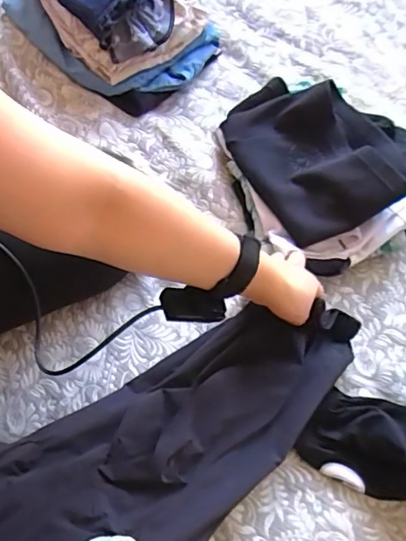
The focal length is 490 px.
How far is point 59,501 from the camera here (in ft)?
1.280

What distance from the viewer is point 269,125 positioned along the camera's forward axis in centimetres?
66.9

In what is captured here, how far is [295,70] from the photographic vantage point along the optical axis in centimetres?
76.6

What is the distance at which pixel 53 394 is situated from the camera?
53.8 cm

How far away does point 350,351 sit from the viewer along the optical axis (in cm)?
60.4

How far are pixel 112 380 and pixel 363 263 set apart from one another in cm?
35.5

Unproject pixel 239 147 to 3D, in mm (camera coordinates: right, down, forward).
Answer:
(41, -158, 655)

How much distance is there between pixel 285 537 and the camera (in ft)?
1.758

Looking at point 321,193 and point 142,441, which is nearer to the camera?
point 142,441

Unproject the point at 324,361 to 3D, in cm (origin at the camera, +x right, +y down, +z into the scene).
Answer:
(13.2, 10.6, 58.2)

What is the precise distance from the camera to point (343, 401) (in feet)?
1.888

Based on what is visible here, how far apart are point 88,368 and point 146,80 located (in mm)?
407

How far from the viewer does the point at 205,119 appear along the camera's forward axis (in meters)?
0.711

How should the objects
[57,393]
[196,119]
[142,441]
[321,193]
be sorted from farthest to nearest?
[196,119] > [321,193] > [57,393] > [142,441]

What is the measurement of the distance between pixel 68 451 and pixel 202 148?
1.408 feet

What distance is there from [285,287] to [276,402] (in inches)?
5.34

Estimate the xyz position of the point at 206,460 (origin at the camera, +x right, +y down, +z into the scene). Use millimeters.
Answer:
(-1, 185, 472)

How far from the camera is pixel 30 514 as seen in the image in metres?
0.377

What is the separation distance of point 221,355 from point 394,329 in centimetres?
22.1

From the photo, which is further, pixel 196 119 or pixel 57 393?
pixel 196 119

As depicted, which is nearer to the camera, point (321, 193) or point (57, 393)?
point (57, 393)

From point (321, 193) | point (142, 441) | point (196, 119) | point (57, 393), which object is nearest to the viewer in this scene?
point (142, 441)

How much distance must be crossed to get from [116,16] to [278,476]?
1.920 ft
